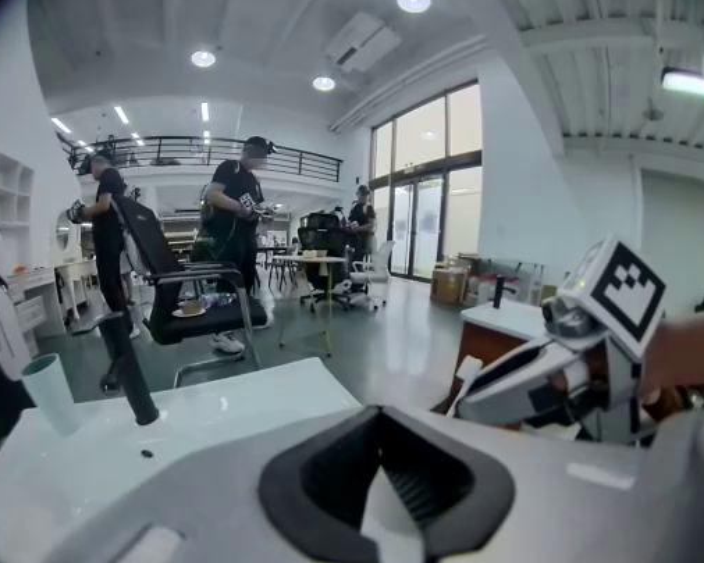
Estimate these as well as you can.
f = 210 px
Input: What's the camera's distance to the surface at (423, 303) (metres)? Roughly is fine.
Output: 2.82m
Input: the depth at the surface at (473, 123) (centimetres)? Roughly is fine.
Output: 307cm
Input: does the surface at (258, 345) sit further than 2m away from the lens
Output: no
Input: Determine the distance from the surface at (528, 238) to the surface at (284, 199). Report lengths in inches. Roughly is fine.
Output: 236in
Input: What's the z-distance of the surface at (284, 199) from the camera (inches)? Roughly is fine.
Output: 235in
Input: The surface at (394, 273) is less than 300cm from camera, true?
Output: no
